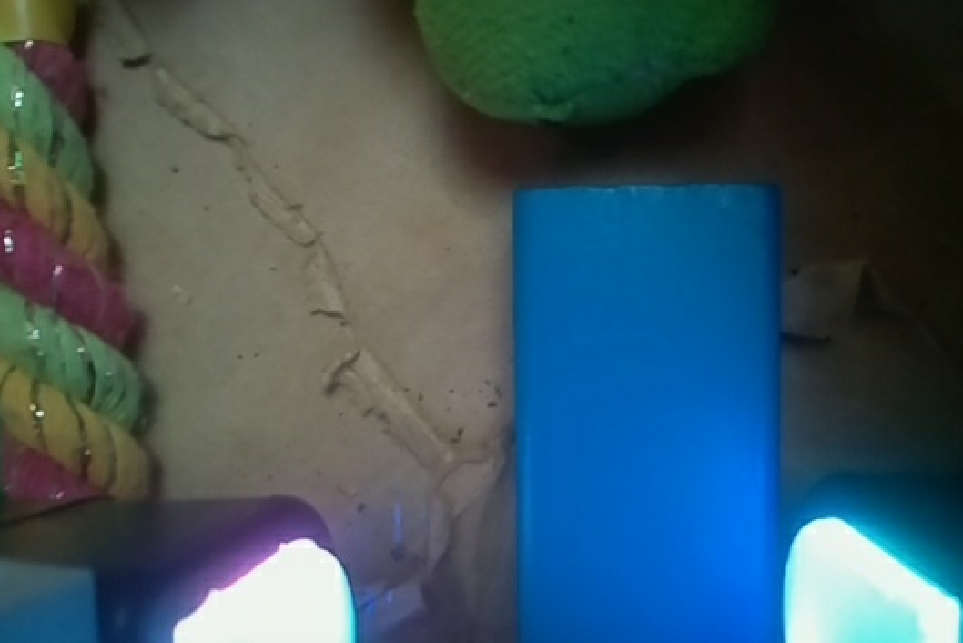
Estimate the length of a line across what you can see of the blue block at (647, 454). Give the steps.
True size: about 3.2 cm
Endpoints: (517, 454), (778, 454)
Size in the image = 778 - 517 = 261 px
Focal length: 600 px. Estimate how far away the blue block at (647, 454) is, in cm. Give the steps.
Depth = focal length * true size / size in the image = 600 * 3.2 / 261 = 7.4 cm
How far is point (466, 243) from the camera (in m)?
0.093
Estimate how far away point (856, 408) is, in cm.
9.0
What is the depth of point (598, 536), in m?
0.073
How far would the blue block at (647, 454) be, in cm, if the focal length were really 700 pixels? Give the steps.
Depth = focal length * true size / size in the image = 700 * 3.2 / 261 = 8.6 cm
